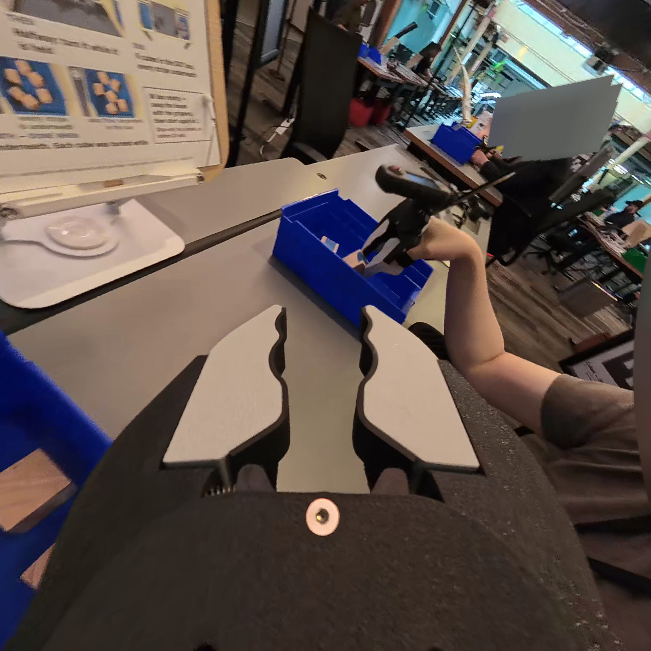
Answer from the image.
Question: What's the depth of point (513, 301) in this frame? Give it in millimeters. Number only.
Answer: 2935

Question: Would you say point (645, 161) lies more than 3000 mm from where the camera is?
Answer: Yes

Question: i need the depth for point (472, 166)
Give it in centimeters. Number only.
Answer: 192.7

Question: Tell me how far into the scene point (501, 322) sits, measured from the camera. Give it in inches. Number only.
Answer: 99.3

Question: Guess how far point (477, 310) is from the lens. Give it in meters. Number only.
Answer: 0.483

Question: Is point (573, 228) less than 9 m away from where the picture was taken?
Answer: Yes

